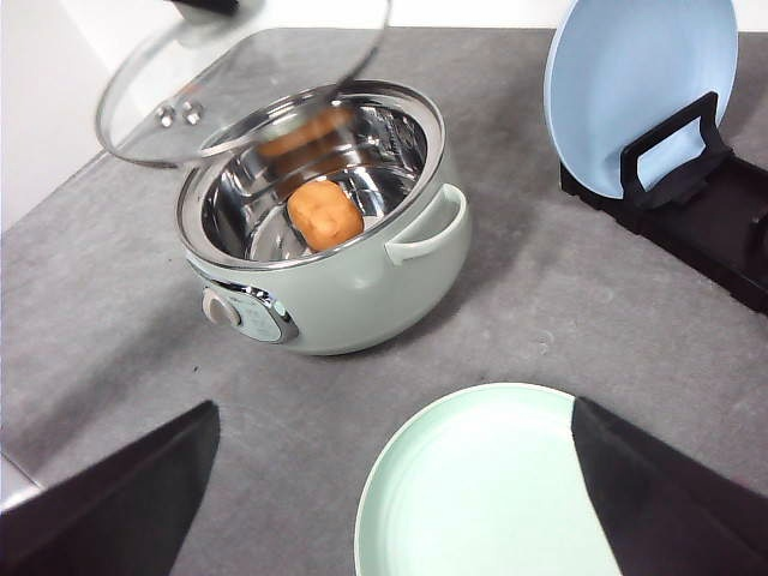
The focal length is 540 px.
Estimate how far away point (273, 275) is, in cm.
39.2
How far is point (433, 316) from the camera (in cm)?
49.1
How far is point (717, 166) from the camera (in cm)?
48.7
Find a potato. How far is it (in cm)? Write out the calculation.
Location: (324, 214)
Edge pixels: (300, 231), (347, 197)
Apparent size = sqrt((347 - 300)^2 + (231 - 197)^2) = 58 px
True size: about 5.3 cm
Depth = focal length * true size / apparent size = 540 * 5.3 / 58 = 49.3 cm
